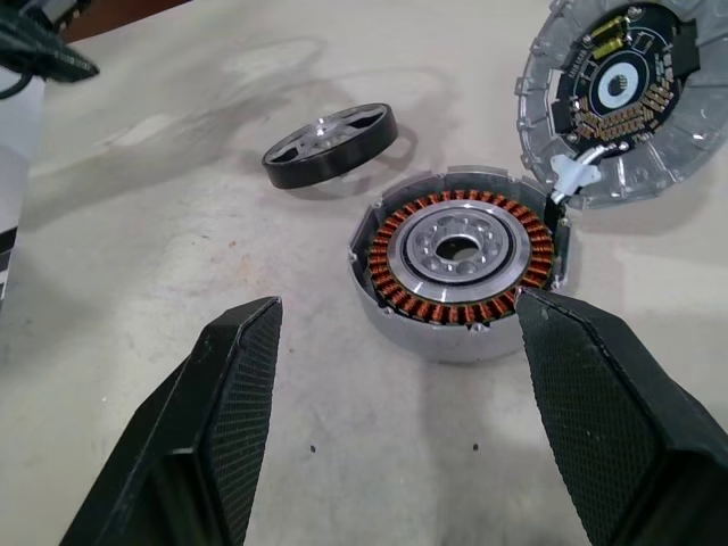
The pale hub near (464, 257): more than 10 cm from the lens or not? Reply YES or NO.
YES.
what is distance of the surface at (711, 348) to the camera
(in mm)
147 mm.
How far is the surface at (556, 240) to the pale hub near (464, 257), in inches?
1.5 in.
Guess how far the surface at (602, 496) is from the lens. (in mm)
69 mm.
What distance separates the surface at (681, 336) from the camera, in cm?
15.2 cm.
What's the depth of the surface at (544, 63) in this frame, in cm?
17.8 cm.
